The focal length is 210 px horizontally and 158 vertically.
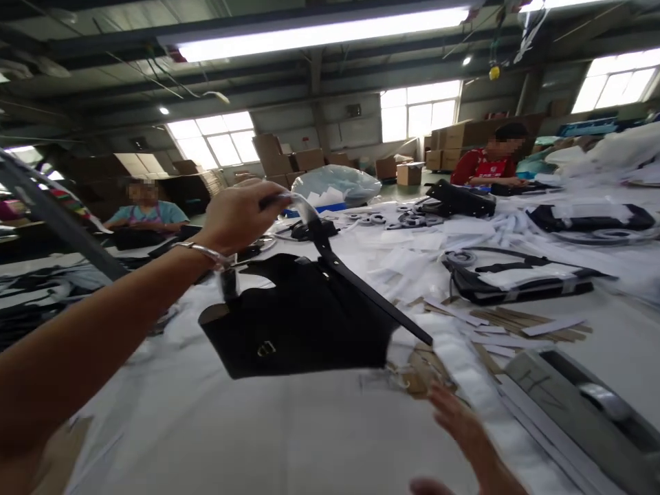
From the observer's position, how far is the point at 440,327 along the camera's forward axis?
509 millimetres

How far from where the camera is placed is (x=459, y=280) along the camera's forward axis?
0.629m

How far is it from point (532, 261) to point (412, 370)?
0.588 meters

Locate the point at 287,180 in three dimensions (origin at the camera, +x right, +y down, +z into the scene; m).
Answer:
(-0.809, -1.686, 4.075)

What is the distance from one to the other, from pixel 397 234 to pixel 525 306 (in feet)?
1.886

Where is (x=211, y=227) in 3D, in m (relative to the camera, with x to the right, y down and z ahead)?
(-0.126, -0.029, 0.224)

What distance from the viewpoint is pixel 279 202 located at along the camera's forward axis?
0.873ft

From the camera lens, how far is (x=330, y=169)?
8.701ft

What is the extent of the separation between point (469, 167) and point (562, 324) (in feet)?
5.279

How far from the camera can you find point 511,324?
1.641 ft

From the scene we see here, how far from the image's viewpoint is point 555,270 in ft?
1.923

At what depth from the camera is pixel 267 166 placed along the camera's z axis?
3597 millimetres

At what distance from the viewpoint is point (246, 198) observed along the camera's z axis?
234 millimetres

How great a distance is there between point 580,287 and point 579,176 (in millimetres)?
1727

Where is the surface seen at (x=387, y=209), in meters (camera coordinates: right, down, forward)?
(0.376, -0.330, 1.401)

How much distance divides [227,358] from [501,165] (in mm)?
2180

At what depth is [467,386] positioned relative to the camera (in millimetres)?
383
